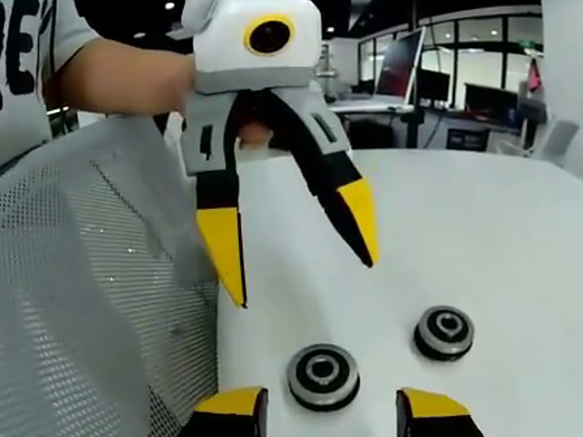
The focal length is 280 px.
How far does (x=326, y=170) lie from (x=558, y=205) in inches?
22.22

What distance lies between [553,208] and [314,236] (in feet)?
1.587

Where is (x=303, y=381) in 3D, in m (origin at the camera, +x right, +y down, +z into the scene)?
(0.004, 0.091, 0.136)

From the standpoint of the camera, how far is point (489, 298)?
7.61 inches

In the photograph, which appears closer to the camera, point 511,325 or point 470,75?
point 511,325

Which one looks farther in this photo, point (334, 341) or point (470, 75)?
point (470, 75)

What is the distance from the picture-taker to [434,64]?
10.651 ft

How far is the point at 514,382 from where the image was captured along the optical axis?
11.7 cm

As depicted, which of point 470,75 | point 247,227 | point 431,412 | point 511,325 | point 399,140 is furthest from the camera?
point 470,75

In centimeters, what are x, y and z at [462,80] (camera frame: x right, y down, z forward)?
(217.7, -197.0, 284.6)

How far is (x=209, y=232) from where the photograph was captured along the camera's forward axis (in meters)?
0.130

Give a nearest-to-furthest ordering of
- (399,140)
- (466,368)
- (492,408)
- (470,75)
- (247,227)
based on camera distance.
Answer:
(492,408) → (466,368) → (247,227) → (399,140) → (470,75)

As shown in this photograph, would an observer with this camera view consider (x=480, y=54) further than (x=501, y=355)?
Yes

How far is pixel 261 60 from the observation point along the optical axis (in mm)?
142

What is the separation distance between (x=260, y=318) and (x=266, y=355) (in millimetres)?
36

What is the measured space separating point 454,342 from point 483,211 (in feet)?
0.933

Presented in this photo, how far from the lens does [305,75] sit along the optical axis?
0.532 ft

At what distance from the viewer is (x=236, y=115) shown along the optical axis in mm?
172

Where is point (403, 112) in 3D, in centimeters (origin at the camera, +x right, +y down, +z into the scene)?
(27.9, -28.3, 63.6)

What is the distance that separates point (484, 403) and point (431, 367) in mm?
48

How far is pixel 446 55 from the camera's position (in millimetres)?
2982

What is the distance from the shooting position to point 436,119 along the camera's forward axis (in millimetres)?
1768

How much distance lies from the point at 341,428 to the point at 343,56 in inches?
206.54
